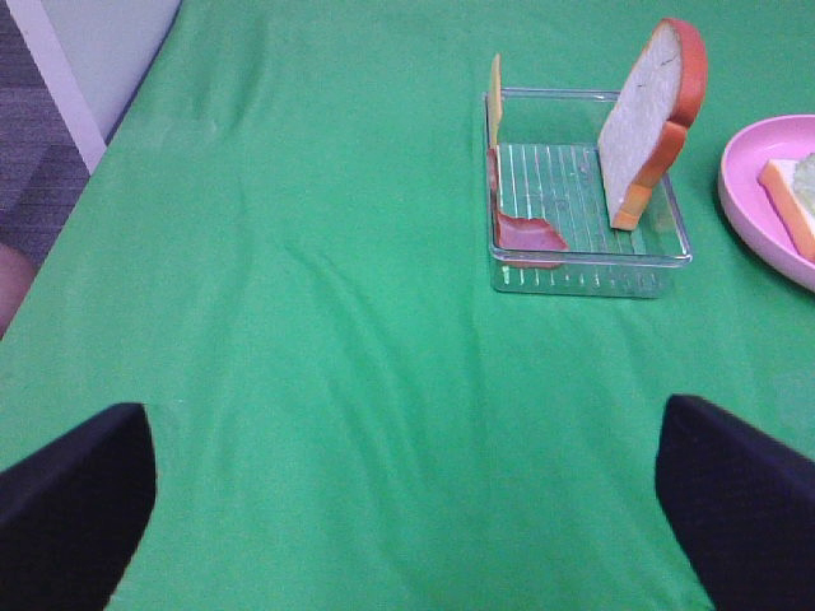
Does reaching the slice located at (643,133) mean moving the hand left or right? right
Let me know the depth of the slice located at (643,133). I need it in metres. Digits only. 0.460
How much up-down offset separates the slice located at (643,133) from the TCP's approach line in the tool frame (metres)? Digits only. Positive means up. 0.008
